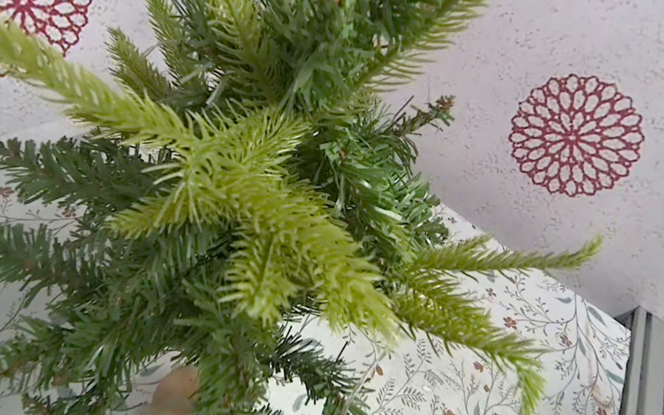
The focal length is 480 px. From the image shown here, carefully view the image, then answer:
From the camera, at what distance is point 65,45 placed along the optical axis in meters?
0.574

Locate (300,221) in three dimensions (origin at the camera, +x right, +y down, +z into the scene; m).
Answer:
(-0.009, 0.004, 0.135)

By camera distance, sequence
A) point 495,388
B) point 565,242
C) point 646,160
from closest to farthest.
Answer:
point 495,388
point 646,160
point 565,242

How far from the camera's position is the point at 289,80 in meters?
0.195

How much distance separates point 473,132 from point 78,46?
601 millimetres

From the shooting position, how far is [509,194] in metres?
0.811

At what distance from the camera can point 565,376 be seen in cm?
58.5

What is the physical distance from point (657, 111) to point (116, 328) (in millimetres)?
700

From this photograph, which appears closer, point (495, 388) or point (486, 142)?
point (495, 388)

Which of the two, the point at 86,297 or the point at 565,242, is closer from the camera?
the point at 86,297

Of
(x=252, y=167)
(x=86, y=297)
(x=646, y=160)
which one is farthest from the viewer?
(x=646, y=160)

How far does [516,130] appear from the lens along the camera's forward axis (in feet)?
2.503

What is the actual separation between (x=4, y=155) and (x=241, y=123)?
0.470ft

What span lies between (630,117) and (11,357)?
29.03 inches

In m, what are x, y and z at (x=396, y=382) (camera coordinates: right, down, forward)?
(0.064, 0.168, 0.502)

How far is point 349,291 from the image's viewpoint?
0.389 ft

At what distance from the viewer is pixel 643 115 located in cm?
65.9

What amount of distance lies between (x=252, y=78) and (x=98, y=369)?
5.96 inches

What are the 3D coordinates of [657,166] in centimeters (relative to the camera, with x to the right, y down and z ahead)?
(44.3, -5.4, 67.5)

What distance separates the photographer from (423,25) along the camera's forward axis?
6.19 inches

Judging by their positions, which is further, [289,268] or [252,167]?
[252,167]

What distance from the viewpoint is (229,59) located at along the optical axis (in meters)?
0.192
